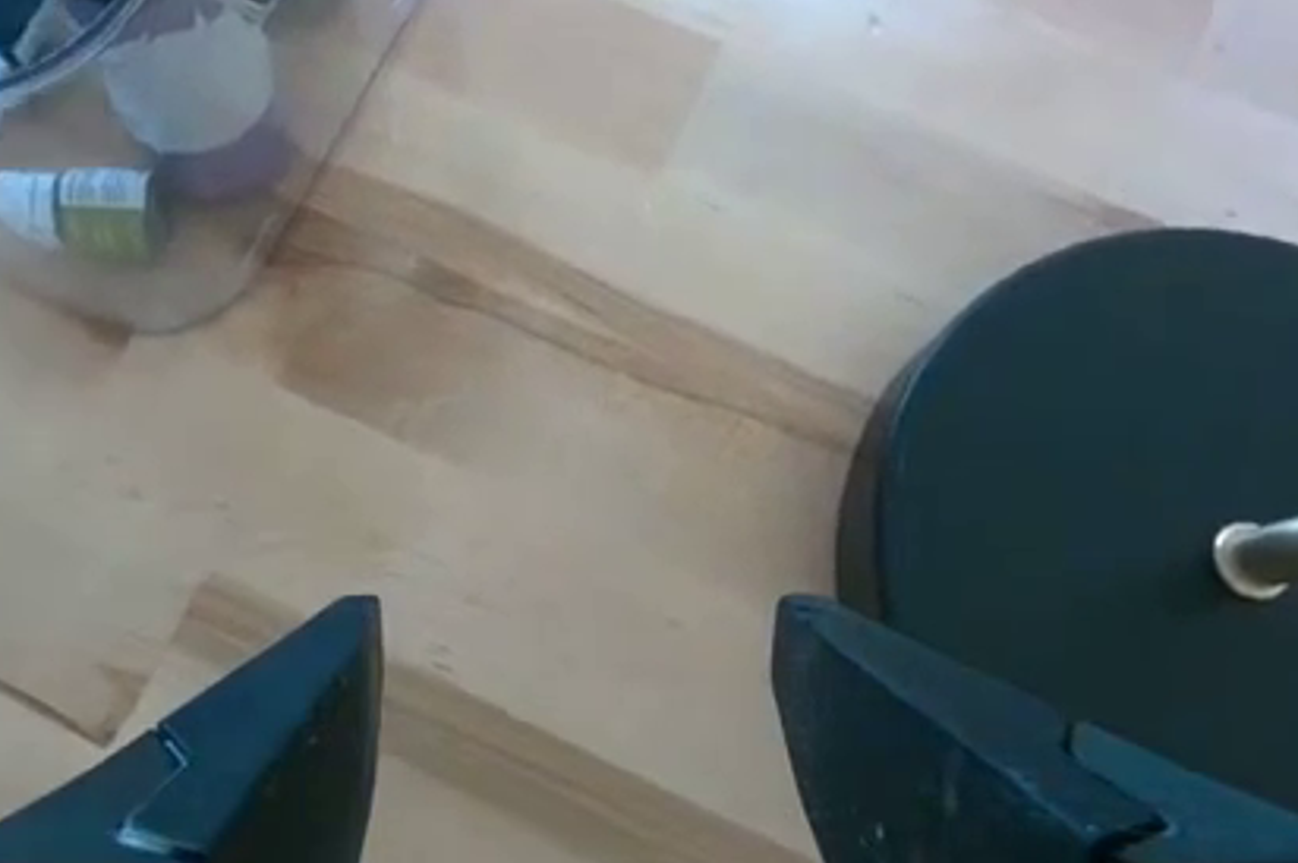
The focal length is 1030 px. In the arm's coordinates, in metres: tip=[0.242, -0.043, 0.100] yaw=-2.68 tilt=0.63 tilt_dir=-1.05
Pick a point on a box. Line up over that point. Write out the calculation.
Box: at (200, 184)
Spot straight below the gripper: (578, 713)
Offset right in the picture ≈ -0.085 m
Offset up in the picture ≈ 0.118 m
Picture right, in the arm's axes = (cos(yaw), sin(yaw)) = (cos(-2.68), sin(-2.68)) = (-0.895, -0.445)
Picture up, in the arm's axes = (-sin(yaw), cos(yaw)) = (0.445, -0.895)
Move = offset right × picture right + offset up × picture up = -0.085 × (-0.895, -0.445) + 0.118 × (0.445, -0.895) = (0.129, -0.068) m
New position = tip + move = (0.242, -0.043) + (0.129, -0.068) = (0.371, -0.111) m
Length of the move = √(0.129² + (-0.068)²) = 0.146 m
Already lined up (within 0.02 m)? 0.146 ≥ 0.02, so no
